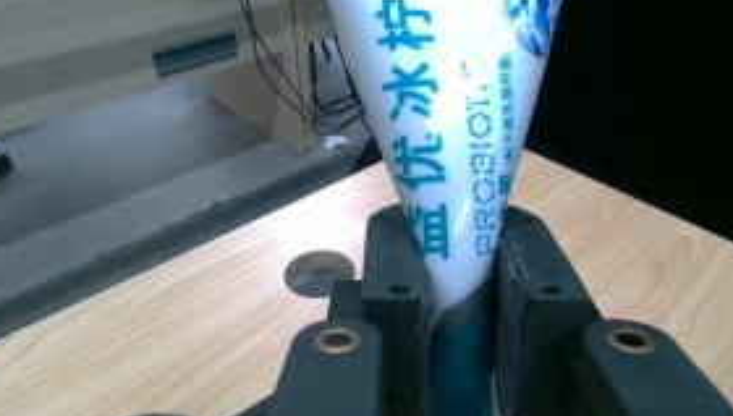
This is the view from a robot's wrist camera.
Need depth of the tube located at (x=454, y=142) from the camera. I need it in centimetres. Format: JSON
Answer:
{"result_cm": 8.2}
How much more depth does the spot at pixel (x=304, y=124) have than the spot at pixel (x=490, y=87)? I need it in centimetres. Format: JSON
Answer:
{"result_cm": 162.3}
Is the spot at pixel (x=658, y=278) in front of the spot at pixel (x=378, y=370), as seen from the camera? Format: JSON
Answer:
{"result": false}
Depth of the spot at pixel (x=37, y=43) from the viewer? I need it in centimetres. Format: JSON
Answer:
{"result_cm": 118.3}
